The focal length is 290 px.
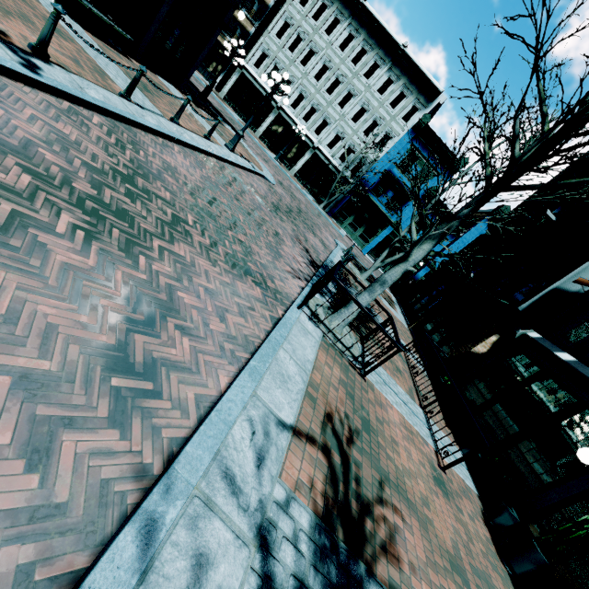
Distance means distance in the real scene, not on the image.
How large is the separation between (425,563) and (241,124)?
2872 cm

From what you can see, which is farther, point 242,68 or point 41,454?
point 242,68

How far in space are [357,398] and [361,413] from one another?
0.32m

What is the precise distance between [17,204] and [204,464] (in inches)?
120

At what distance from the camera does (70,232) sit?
10.3 feet

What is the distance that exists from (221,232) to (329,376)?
145 inches

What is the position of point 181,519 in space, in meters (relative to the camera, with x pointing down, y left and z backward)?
(1.51, 0.76, -1.98)

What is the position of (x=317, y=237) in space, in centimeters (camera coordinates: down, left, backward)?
(-290, -116, -1509)

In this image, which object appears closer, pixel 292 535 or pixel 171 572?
pixel 171 572

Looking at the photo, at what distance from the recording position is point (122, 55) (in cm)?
998

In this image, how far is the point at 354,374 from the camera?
19.9 feet

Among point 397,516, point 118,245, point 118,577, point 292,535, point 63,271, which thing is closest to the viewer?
point 118,577

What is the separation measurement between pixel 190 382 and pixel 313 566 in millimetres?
1911

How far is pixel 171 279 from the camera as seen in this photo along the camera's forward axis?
3.90 meters

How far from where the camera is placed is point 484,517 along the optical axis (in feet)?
19.8

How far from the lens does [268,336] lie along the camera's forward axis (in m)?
4.50

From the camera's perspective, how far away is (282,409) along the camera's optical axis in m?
3.54

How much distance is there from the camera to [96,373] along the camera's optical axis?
7.73 feet

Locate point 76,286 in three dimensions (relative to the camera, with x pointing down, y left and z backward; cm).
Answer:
(-7, 204, -276)

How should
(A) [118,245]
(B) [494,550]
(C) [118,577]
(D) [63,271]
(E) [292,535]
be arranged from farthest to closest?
(B) [494,550] > (A) [118,245] > (D) [63,271] > (E) [292,535] > (C) [118,577]

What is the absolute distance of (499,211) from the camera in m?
25.2

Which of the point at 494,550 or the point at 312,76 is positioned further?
the point at 312,76

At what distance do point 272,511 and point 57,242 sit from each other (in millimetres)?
3251
